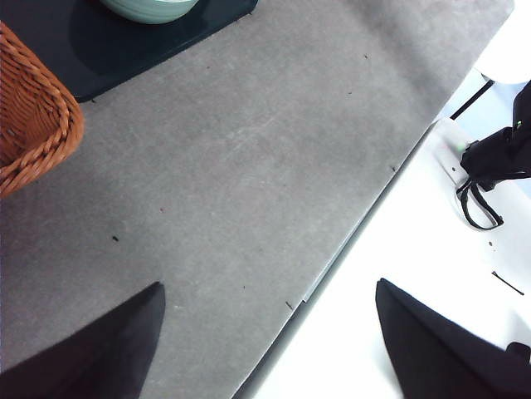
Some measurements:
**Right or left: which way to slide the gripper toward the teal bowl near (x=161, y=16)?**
left

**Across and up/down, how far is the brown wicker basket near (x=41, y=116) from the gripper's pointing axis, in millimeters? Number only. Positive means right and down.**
(-157, -34)

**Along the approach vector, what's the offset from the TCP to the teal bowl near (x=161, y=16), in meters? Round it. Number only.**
0.26

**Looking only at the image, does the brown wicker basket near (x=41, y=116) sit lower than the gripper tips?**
no

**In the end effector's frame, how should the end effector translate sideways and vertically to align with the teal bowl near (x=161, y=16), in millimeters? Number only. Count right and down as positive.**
(-97, -105)

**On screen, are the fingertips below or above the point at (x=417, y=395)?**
above

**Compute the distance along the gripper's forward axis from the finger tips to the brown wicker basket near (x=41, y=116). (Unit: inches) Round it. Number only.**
6

